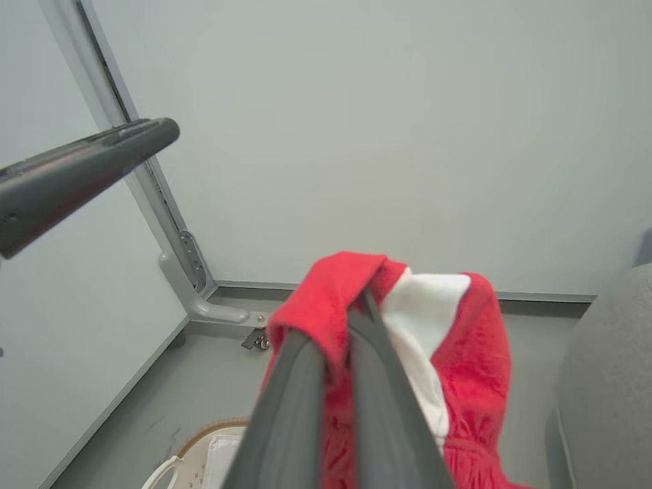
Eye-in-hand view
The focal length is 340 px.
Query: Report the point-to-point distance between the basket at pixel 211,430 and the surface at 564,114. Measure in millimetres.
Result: 691 mm
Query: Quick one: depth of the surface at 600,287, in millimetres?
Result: 612 mm
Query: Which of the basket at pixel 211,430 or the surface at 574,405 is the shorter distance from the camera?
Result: the surface at 574,405
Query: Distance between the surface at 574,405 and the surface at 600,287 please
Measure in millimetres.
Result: 351 mm
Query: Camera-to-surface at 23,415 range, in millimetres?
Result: 475 mm
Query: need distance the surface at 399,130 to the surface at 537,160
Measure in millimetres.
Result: 227 mm
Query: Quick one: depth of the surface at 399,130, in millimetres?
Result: 567 mm
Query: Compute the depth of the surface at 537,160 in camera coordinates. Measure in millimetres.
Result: 531 mm
